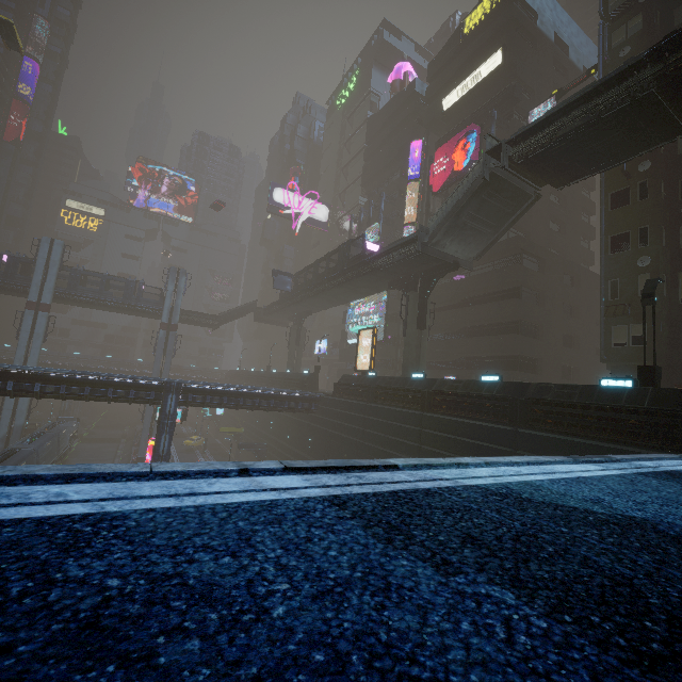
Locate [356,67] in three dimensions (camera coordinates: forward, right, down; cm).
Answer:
(7594, 344, -6087)

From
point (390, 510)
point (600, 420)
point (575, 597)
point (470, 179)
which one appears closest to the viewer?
point (575, 597)

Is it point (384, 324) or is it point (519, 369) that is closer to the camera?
point (519, 369)

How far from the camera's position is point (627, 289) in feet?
68.3

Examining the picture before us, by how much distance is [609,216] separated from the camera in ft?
73.2

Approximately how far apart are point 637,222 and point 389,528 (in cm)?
2716

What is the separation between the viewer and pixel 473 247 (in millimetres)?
24938

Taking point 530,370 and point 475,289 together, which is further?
point 475,289

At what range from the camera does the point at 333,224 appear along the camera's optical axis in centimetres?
7306

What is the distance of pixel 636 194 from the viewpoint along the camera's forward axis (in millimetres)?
21156

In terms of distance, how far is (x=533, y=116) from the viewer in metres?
33.7

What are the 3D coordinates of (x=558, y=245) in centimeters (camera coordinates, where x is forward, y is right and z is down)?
(3456, 2209, -967)

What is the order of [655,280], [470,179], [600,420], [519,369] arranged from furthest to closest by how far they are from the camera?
[519,369]
[470,179]
[655,280]
[600,420]

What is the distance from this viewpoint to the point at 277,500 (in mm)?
2600

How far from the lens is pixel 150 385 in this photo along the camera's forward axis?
2533 cm

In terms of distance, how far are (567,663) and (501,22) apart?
49107mm

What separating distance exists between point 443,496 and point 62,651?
2.82m

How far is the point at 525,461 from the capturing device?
18.2ft

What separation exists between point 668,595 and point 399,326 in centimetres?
4063

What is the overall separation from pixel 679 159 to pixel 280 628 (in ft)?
102

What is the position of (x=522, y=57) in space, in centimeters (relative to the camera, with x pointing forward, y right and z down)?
(3344, 1782, -2785)

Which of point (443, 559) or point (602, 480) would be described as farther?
point (602, 480)

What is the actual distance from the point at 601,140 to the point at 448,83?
103 ft
